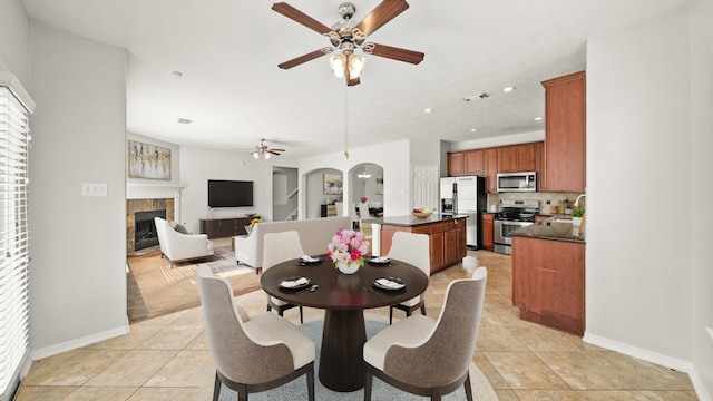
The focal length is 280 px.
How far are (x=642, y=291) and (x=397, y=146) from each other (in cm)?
535

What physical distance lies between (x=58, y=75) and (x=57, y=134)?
0.48 meters

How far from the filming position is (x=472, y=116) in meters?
4.72

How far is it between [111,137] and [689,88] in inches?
179

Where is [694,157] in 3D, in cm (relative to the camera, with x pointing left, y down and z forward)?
(-230, -29, 191)

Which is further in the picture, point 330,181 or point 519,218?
point 330,181

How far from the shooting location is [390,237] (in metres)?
4.26

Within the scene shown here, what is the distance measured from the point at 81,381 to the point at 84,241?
1082 mm

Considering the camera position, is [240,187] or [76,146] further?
[240,187]

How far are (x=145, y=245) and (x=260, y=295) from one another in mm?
4441

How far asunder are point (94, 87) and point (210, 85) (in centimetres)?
115

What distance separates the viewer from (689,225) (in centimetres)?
198

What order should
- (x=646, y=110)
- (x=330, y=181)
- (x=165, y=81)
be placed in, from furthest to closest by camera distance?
(x=330, y=181), (x=165, y=81), (x=646, y=110)

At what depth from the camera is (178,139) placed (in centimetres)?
669

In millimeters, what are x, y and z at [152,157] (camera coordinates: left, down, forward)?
(4811, -1009, 6598)

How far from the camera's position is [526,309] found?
277cm

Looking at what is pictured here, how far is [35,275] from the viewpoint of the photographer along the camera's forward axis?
215 cm

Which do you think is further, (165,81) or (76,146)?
(165,81)

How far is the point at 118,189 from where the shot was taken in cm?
251

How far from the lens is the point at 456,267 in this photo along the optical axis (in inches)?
188

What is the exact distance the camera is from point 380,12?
5.15 ft

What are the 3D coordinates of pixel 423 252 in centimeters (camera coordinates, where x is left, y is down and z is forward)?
(-60, 46, 248)

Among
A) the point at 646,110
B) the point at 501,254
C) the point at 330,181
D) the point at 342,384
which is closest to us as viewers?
the point at 342,384
